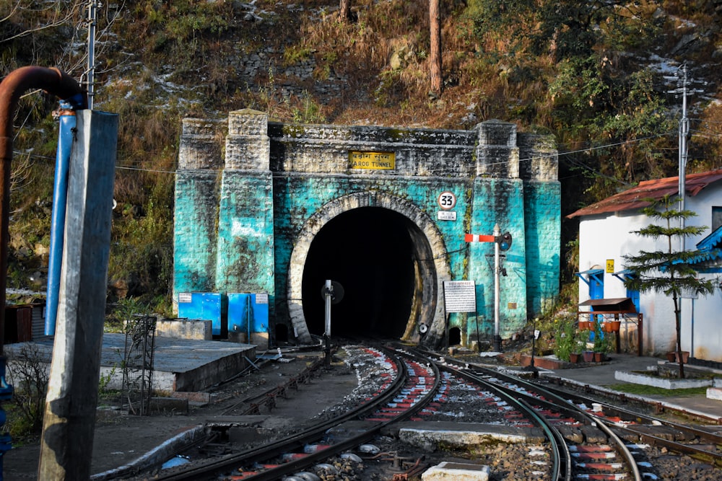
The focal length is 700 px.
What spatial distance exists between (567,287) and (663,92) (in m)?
8.81

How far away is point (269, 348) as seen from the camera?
18.7 meters

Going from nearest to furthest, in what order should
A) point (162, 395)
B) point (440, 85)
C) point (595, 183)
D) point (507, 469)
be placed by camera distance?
point (507, 469)
point (162, 395)
point (595, 183)
point (440, 85)

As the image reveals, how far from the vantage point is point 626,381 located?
12.8 m

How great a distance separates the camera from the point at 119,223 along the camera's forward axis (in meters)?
21.8

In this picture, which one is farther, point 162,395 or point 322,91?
point 322,91

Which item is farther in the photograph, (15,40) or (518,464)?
(15,40)

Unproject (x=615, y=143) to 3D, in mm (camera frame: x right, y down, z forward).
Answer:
(8064, -3088, 22109)

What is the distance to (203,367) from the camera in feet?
39.4

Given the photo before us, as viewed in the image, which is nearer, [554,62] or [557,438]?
[557,438]

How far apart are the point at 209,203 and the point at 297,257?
2853 mm

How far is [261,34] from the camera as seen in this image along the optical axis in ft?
103

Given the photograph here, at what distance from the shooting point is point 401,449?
7633mm

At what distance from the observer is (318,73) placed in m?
29.6

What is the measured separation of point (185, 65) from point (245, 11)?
5476mm

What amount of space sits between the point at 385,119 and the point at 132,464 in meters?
21.0

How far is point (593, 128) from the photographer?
21734 mm

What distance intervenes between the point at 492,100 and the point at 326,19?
1053cm

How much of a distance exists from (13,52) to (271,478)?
23.9 metres

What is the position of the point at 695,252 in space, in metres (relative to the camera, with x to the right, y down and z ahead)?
(5.94, 0.22, 12.38)

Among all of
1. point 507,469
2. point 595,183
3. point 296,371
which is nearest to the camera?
point 507,469

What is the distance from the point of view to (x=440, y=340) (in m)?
20.1

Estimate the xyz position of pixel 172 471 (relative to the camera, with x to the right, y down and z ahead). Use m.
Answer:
(-1.67, 2.05, 6.17)
